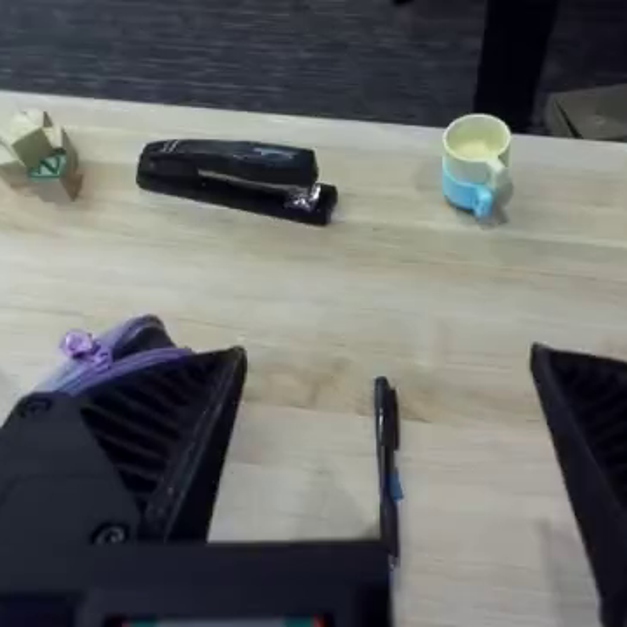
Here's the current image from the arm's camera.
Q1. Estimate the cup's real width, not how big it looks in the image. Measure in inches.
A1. 2.3

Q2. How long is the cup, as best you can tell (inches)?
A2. 3.4

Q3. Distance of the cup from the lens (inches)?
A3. 20.3

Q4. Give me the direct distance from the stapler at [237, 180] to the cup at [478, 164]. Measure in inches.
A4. 8.2

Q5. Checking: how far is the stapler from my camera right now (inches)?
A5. 22.0

